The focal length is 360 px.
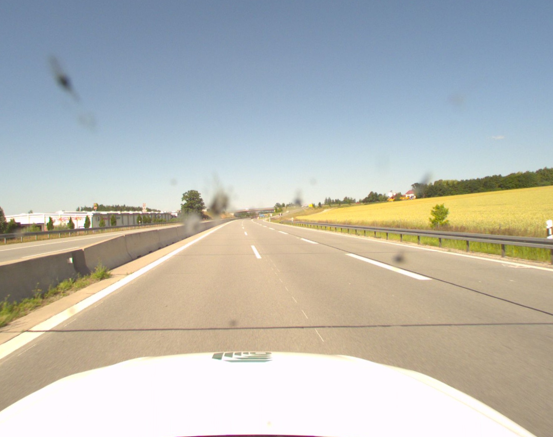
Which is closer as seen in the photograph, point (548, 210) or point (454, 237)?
point (454, 237)

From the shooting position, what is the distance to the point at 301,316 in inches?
222

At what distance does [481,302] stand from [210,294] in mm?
4804

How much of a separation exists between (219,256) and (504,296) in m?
9.31

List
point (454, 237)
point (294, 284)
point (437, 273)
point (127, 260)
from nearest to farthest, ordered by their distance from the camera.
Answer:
point (294, 284), point (437, 273), point (127, 260), point (454, 237)

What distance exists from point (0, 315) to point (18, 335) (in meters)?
1.04

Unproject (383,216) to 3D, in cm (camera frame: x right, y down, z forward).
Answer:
(2148, -48, 7812)

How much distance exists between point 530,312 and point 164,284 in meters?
6.75

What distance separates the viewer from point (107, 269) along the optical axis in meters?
9.27

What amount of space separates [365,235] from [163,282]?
2147cm

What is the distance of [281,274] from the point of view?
959cm

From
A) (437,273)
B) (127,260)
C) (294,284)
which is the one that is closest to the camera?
(294,284)

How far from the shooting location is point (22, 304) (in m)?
5.92

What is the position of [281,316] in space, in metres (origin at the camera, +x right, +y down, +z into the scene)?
(0.03, 1.48, 5.62)

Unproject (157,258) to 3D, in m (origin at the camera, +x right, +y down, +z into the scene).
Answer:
(-4.64, 1.52, 13.45)

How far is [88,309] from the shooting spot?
227 inches

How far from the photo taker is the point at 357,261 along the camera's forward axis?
12419mm

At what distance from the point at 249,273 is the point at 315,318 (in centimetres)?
444

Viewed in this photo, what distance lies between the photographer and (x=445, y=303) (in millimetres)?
6592

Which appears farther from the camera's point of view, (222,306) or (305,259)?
(305,259)

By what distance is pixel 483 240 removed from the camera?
14823 mm

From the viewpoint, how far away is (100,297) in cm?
675

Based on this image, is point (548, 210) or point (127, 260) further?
point (548, 210)
